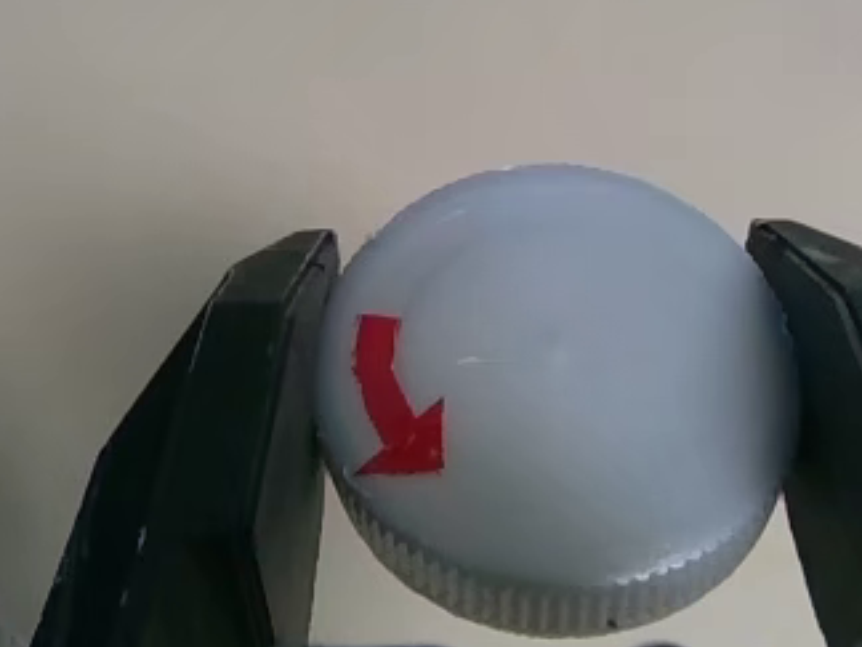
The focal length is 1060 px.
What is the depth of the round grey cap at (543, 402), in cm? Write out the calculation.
Real size ≈ 4.9 cm
Endpoints: (317, 402), (794, 402)
Apparent size = 794 - 317 = 477 px
Depth = focal length × real size / apparent size = 1060 × 4.9 / 477 = 10.9 cm
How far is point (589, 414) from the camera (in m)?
0.10
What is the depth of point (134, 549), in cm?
8.0
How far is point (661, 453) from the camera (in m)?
0.10
